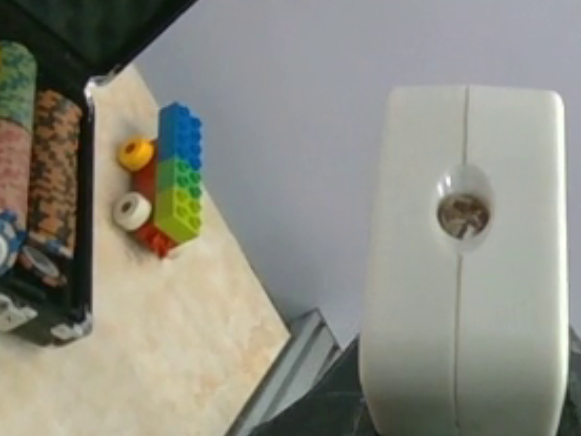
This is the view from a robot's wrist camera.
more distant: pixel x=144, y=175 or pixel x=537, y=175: pixel x=144, y=175
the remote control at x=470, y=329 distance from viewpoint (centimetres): 8.6
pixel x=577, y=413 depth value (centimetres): 10.7
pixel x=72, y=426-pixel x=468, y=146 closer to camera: pixel x=468, y=146
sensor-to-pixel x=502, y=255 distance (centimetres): 8.8
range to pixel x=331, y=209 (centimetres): 93.7
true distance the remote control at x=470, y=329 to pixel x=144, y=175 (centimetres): 69.8
